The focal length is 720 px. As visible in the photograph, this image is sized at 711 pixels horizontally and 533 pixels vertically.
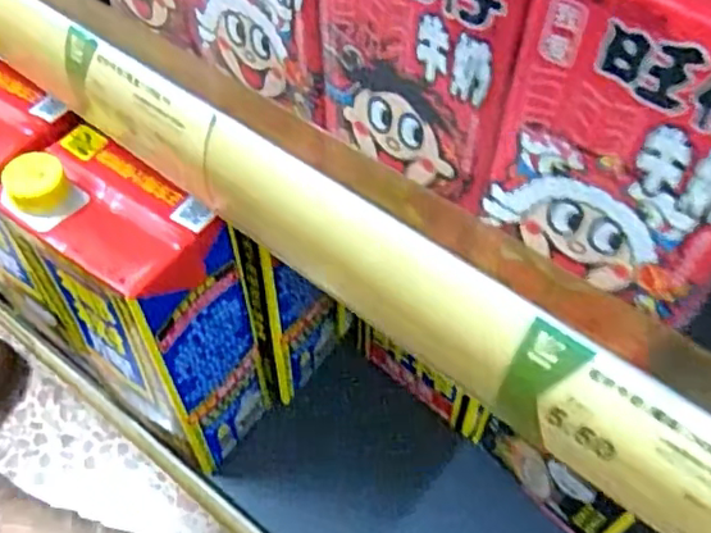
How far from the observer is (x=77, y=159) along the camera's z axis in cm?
31.8

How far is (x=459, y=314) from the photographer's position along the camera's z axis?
18.4cm

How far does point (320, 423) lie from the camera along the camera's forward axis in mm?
457

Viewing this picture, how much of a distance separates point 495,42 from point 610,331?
72mm

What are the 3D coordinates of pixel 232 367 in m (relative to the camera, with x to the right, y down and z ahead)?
(-0.064, 0.053, 0.374)

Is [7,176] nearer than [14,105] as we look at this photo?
Yes

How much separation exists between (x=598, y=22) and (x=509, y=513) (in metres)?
0.373

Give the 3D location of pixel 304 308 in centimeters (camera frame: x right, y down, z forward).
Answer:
(-2.8, 2.3, 39.6)

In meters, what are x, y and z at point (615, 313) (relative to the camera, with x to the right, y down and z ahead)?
(0.058, 0.010, 0.164)

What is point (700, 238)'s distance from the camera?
136 millimetres

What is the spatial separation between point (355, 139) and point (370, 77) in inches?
0.83

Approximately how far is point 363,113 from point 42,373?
0.544 m

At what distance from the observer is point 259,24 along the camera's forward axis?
0.183 m

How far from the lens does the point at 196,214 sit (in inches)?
11.74

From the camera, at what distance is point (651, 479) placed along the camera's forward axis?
0.168 m

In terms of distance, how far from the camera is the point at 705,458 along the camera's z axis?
0.158 meters

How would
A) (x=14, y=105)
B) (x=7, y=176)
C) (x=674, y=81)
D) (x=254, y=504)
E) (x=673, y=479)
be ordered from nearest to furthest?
(x=674, y=81), (x=673, y=479), (x=7, y=176), (x=14, y=105), (x=254, y=504)

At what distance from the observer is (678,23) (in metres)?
0.112

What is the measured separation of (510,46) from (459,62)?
12 millimetres

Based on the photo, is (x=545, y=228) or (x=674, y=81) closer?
(x=674, y=81)

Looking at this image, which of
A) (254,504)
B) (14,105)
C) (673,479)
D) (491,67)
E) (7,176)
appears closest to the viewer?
(491,67)

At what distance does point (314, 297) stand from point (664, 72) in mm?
296

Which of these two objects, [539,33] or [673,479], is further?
[673,479]
